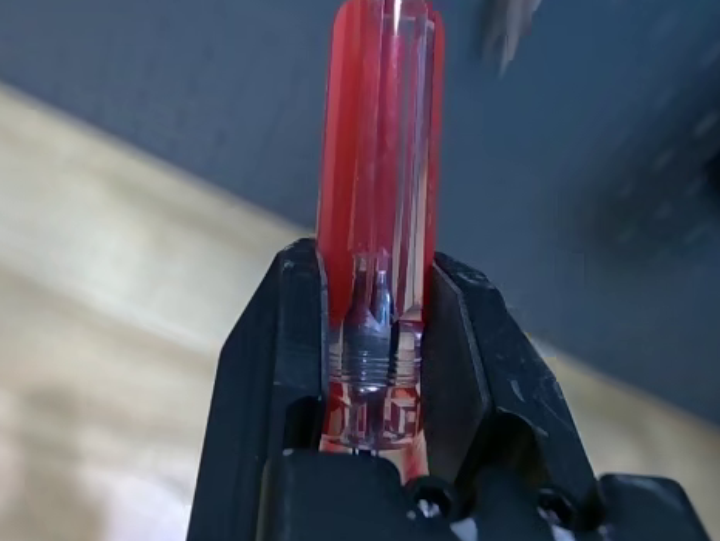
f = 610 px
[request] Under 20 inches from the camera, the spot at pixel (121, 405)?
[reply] yes
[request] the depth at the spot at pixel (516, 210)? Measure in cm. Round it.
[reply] 34 centimeters
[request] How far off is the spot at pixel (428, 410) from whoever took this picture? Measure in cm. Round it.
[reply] 10 centimeters
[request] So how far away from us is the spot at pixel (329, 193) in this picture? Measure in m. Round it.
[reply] 0.12 meters
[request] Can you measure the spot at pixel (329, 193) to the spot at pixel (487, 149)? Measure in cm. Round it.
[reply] 21 centimeters
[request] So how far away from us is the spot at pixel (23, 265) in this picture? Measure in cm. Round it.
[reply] 31 centimeters
